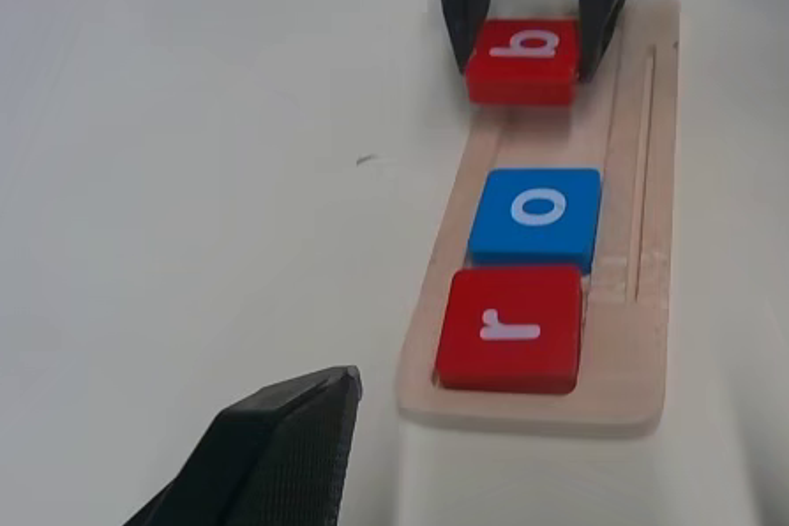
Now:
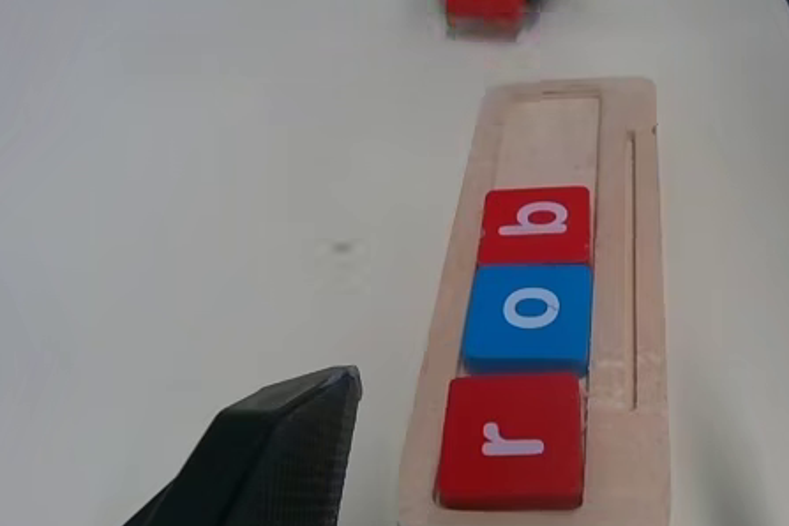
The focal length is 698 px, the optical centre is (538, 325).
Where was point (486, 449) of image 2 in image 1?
[484, 333]
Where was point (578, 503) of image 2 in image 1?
[571, 386]
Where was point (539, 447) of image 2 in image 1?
[535, 332]
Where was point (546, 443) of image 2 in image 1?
[542, 329]
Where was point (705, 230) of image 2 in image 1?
[724, 143]
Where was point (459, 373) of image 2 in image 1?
[465, 265]
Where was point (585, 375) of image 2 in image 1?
[587, 270]
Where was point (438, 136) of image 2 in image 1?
hidden
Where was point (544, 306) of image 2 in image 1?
[551, 205]
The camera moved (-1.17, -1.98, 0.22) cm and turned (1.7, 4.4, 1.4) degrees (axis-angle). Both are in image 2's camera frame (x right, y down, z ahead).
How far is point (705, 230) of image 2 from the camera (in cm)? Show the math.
Match in image 1: (724, 143)
Lens distortion: small
Without the rotation = (724, 143) rotated by (-1.7, -4.4, -1.4) degrees = (662, 164)
Shift in y = 164 − 230 = -66 px
Pixels from centre = 164 − 325 = -161 px
Depth = (focal length × move down − pixels from centre × move ahead) / shift = (698 × (-1.98) − (-161) × 0.22) / (-66) = (-1382.04 − (-35.42)) / (-66) = -1346.62 / (-66) = 20.4 cm
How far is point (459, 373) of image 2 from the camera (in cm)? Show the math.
Match in image 1: (465, 265)
Lens distortion: small
Without the rotation = (465, 265) rotated by (-1.7, -4.4, -1.4) degrees = (409, 288)
Shift in y = 288 − 373 = -85 px
Pixels from centre = 288 − 325 = -37 px
Depth = (focal length × move down − pixels from centre × move ahead) / shift = (698 × (-1.98) − (-37) × 0.22) / (-85) = (-1382.04 − (-8.14)) / (-85) = -1373.9 / (-85) = 16.2 cm
